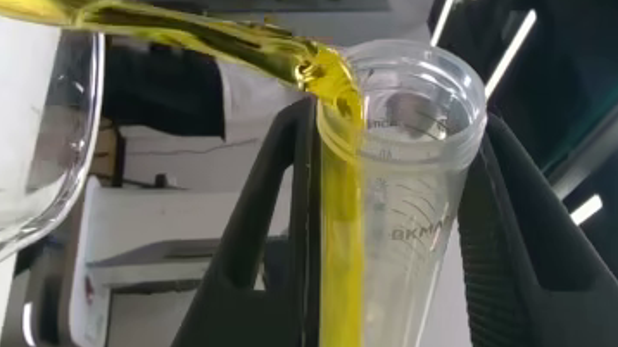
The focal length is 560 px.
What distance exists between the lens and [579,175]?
4309 millimetres

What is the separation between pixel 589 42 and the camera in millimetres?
3992

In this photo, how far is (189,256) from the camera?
192.8 centimetres

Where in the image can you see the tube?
(389, 227)

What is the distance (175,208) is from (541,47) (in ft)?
12.081

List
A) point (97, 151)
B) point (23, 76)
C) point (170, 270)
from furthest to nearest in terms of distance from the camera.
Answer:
point (97, 151) → point (170, 270) → point (23, 76)

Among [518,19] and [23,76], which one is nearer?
[23,76]

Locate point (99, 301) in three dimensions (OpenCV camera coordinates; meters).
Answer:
(-0.725, 0.441, 2.016)

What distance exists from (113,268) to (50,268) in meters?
0.188

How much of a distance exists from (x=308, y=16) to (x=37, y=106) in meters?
3.141

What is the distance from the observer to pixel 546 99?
4.571 metres

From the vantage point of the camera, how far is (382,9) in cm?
344.0

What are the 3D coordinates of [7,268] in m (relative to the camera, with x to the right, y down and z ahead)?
(-0.166, 0.052, 0.321)

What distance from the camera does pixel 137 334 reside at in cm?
309.1

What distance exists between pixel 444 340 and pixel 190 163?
1831 mm

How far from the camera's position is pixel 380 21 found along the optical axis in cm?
349.4

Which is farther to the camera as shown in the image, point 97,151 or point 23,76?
point 97,151

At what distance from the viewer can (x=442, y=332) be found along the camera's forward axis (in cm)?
304.0
